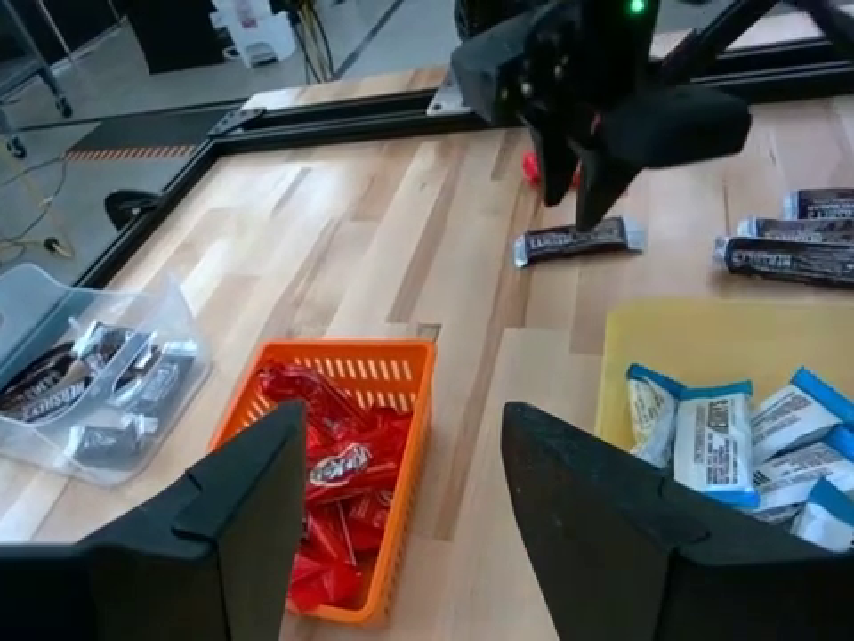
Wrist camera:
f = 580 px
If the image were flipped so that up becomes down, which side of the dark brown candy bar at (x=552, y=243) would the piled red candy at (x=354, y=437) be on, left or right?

left

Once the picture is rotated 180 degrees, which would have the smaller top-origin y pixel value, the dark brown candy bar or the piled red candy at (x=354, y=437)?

the piled red candy

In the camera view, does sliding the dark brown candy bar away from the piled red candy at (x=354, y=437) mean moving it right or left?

right

